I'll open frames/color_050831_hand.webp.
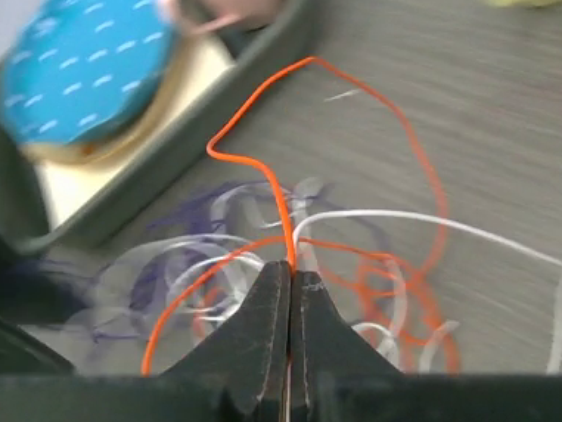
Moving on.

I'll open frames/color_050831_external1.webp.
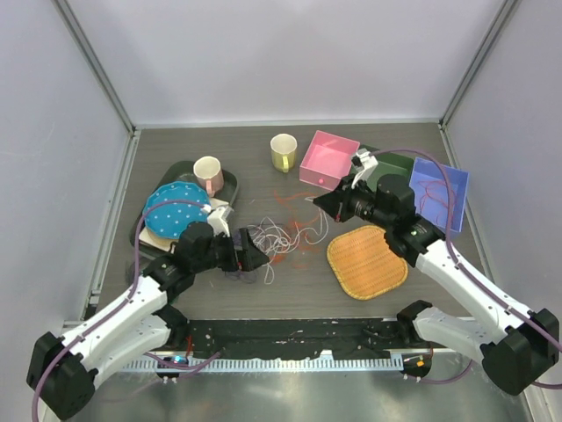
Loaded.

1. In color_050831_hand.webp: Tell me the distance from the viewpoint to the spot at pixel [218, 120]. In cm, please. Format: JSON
{"estimate_cm": 47.4}
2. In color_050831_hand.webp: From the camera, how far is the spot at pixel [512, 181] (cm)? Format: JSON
{"estimate_cm": 37.1}
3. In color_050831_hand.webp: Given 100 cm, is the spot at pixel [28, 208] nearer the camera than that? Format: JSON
{"estimate": true}
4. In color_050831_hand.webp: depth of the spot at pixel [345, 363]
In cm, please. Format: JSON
{"estimate_cm": 8.4}
